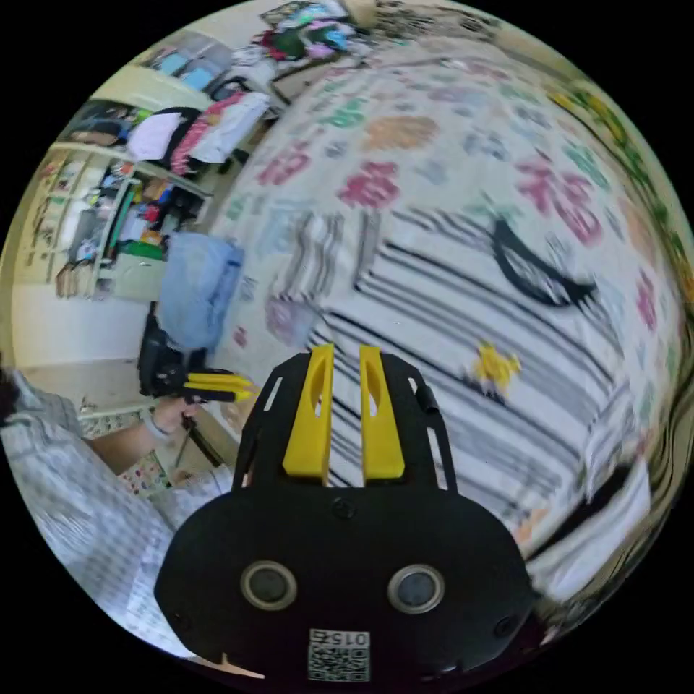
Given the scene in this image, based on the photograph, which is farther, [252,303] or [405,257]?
[252,303]

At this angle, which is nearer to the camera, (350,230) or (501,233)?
(501,233)

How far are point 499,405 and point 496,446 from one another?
64 mm

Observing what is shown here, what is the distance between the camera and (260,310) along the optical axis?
39.4cm

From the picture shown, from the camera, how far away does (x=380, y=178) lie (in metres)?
0.289

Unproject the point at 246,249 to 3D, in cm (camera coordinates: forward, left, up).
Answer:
(41.6, 24.6, 24.4)

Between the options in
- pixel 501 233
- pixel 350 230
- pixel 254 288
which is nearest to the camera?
pixel 501 233

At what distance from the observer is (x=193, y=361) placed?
0.458m

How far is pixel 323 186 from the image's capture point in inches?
13.19

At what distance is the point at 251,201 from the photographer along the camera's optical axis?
16.51 inches

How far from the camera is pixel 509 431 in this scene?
0.738 feet

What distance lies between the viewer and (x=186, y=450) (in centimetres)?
115.3

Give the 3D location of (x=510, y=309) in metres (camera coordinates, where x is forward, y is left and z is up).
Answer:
(0.221, -0.221, 0.058)

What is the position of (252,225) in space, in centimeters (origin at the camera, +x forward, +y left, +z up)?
(41.1, 23.6, 30.8)

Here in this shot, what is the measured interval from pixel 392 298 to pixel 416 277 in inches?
1.86

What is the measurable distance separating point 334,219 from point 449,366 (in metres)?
0.318

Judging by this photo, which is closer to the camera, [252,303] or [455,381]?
[455,381]

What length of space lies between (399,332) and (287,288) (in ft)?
0.743

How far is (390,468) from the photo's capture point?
5.9cm

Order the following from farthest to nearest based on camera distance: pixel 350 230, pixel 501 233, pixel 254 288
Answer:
pixel 254 288 > pixel 350 230 > pixel 501 233

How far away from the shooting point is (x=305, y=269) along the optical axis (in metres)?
0.350

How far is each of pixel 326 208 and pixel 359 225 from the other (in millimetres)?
90

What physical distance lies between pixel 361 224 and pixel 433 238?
0.124 meters
